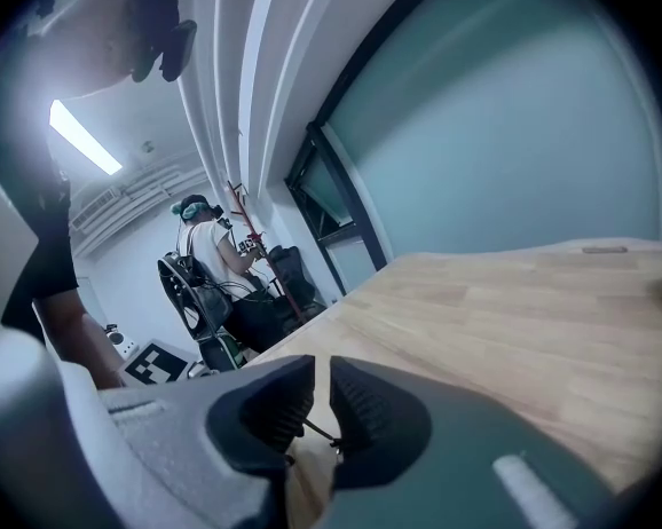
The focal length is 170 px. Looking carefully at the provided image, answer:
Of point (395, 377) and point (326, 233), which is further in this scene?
point (326, 233)

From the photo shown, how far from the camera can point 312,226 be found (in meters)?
2.14

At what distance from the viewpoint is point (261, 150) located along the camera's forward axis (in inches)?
59.17

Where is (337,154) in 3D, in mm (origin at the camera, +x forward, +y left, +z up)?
(1221, -56, 864)

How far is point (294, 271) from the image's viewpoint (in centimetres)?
199.9

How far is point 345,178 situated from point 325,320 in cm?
111.8

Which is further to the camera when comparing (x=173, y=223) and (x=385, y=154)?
(x=173, y=223)

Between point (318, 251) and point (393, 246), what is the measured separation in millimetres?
1116

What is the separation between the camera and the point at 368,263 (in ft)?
5.48

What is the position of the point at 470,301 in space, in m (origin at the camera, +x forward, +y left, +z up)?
(0.297, -0.286, -0.074)

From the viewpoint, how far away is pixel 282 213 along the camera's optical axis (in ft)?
6.63

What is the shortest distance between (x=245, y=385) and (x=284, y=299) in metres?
2.30

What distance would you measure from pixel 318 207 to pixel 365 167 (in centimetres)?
109.8

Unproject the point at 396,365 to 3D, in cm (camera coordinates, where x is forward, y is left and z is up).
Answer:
(25.5, -11.2, -16.9)

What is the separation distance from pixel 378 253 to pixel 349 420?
1.36m

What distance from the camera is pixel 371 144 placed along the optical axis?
97.5 cm

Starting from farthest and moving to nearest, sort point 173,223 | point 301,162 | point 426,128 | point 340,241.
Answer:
point 173,223 → point 340,241 → point 301,162 → point 426,128

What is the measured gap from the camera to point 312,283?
85.31 inches

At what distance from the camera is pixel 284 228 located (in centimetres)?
206.5

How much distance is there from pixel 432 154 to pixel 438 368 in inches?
37.24

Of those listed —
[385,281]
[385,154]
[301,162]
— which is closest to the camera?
[385,281]

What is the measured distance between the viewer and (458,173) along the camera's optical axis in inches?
26.56

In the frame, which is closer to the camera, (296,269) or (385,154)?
(385,154)
